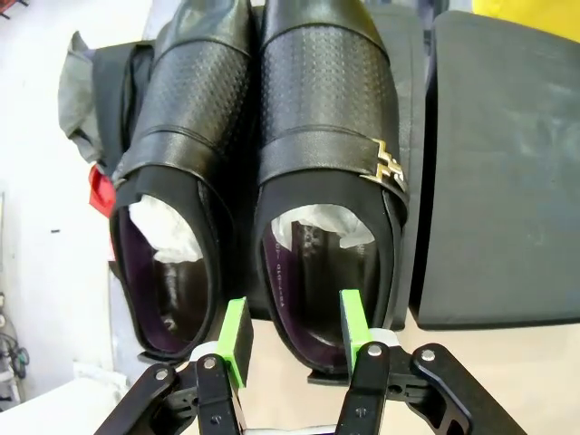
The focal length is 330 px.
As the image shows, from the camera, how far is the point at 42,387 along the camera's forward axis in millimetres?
1515

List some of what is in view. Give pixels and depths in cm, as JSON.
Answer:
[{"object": "gold buckle", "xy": [382, 166], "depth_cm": 15.3}]

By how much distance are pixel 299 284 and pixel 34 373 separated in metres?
2.347

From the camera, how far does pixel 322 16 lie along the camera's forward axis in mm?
174

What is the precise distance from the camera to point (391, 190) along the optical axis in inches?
6.12

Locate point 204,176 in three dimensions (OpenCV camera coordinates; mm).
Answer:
(-45, -24, 168)

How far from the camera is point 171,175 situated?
15.9cm

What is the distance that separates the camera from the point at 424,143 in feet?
0.748

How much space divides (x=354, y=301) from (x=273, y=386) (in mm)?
250

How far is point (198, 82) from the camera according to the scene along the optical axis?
0.182 m

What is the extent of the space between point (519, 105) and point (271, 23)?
19.0 centimetres

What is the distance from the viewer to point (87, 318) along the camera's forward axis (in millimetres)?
1417

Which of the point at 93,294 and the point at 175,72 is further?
the point at 93,294

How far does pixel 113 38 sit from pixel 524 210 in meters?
2.012

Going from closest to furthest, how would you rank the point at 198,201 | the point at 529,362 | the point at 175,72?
the point at 198,201 < the point at 175,72 < the point at 529,362

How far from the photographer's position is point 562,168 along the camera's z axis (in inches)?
7.84

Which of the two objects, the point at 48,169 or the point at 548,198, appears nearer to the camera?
the point at 548,198

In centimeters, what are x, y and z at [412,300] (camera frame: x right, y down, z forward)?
(10.2, 6.5, 25.7)
